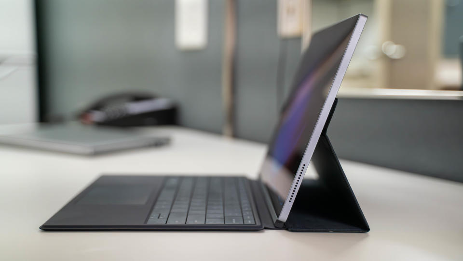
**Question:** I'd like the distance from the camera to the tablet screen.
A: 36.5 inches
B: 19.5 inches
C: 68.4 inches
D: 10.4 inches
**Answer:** B

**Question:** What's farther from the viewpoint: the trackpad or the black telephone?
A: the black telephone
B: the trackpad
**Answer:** A

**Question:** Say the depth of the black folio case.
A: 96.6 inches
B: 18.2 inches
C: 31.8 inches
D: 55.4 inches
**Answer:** B

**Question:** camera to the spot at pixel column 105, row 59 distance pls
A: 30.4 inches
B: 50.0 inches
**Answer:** B

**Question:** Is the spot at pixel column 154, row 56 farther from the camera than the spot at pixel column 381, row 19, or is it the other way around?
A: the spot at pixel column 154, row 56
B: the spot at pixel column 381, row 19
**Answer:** A

